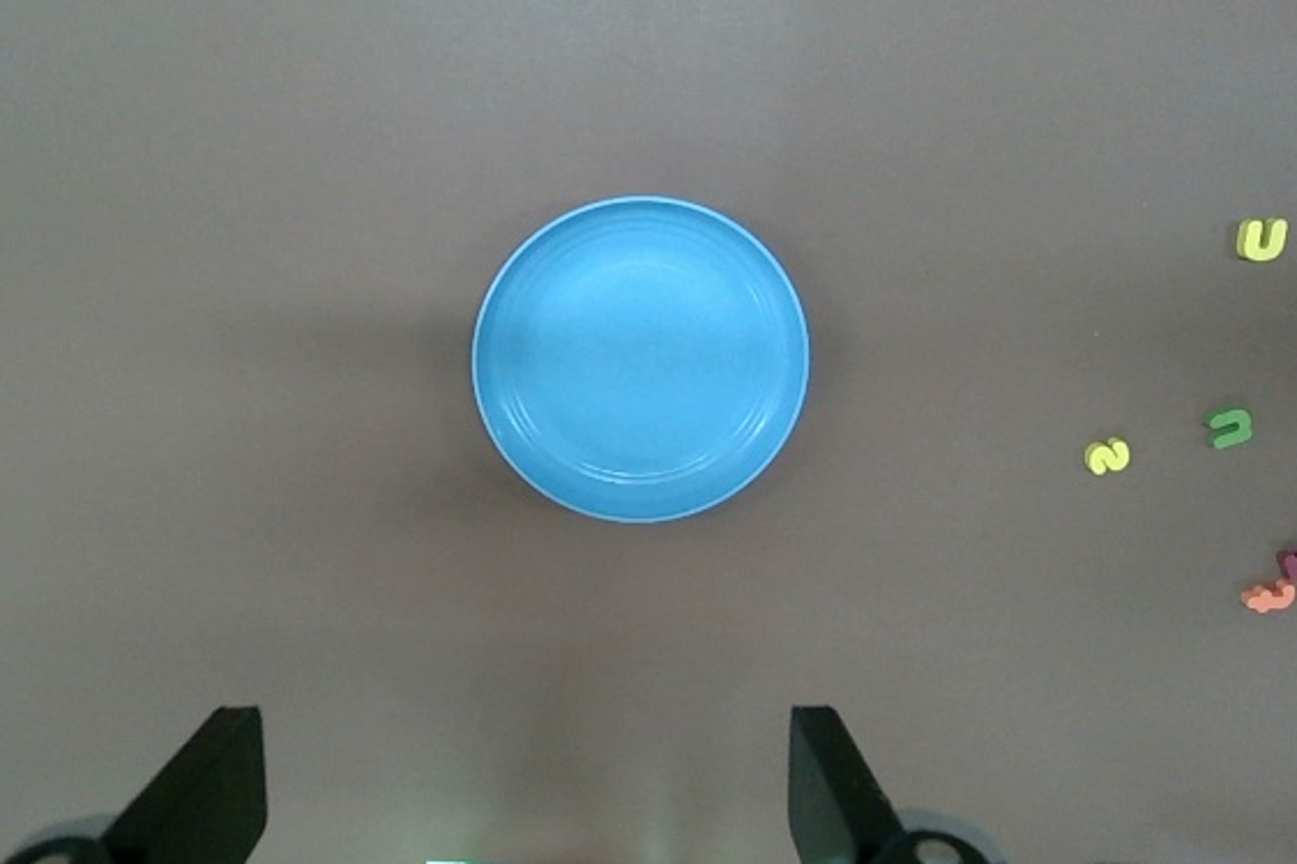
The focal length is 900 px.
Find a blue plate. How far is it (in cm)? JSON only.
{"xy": [641, 332], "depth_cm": 53.5}
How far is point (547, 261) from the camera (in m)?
0.518
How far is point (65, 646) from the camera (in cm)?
59.9
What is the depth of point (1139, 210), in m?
0.523
